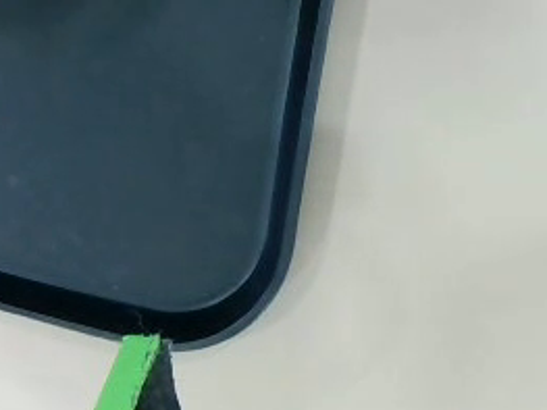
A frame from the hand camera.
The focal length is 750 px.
the camera and the surface at (298, 94) more than 200 millimetres apart? Yes or no?
Yes
Give the 3D distance separating the surface at (491, 5) and the surface at (181, 82). Use mm.
131 millimetres
what depth is the surface at (545, 294) at
Use mm.
306 millimetres
What's the camera's distance to the surface at (340, 344) in mm?
328 millimetres
Which sits further from the lens, the surface at (367, 388) or the surface at (491, 5)?
The surface at (367, 388)
Estimate depth: the surface at (375, 9). Use mm.
292 millimetres
